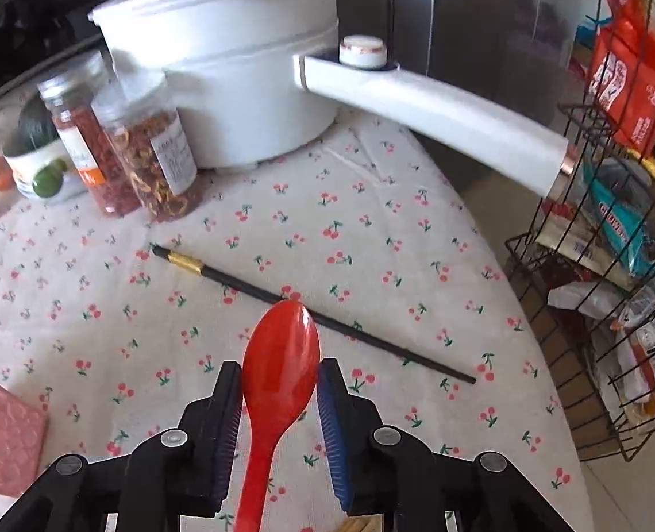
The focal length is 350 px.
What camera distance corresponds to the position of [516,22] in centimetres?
47.5

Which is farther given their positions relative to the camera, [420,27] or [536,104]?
[536,104]

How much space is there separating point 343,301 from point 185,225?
146mm

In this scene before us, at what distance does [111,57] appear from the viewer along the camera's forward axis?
0.720 feet

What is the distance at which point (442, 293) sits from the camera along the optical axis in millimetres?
235

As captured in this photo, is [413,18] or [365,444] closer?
[365,444]

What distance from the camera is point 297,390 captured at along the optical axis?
0.11 m

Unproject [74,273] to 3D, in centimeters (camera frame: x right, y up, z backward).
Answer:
(-21.2, -0.4, -24.5)

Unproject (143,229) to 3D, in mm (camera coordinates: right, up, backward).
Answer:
(-156, 33, -274)

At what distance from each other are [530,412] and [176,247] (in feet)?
0.91

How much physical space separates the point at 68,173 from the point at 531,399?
420 millimetres

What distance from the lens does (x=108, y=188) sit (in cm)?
25.9

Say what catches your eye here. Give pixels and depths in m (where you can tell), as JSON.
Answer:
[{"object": "black chopstick", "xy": [318, 317]}, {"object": "white pot", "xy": [234, 67], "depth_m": 0.225}, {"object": "cherry-print tablecloth", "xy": [337, 245], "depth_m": 0.262}, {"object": "red plastic spoon", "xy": [280, 389], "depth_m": 0.106}, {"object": "long handle", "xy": [440, 119], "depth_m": 0.205}]

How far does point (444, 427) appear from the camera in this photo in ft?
0.59

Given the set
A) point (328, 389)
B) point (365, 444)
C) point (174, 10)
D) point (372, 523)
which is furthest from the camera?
point (174, 10)

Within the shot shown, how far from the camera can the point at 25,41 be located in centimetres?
29.8

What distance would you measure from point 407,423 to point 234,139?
0.819 feet

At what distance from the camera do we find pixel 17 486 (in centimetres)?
12.1
